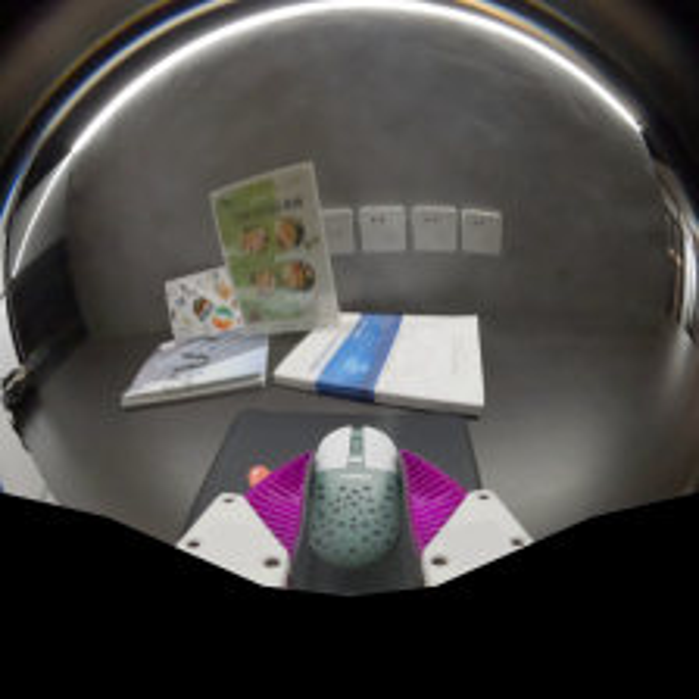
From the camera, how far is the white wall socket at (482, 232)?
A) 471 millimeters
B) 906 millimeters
A)
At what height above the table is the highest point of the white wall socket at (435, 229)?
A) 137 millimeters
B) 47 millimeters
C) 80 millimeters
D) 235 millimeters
D)
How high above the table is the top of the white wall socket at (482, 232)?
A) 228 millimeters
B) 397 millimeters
A)
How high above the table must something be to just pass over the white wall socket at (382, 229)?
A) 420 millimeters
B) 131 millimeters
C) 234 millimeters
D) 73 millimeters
C)
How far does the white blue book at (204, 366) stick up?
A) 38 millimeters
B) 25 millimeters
B)
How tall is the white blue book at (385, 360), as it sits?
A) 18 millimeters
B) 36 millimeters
B)
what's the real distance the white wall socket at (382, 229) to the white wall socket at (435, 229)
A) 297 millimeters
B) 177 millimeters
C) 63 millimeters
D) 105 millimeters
D)
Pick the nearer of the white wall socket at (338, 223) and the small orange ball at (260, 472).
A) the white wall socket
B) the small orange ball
B)
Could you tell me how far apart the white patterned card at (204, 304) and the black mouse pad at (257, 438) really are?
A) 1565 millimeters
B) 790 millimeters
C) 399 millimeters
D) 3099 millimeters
C)
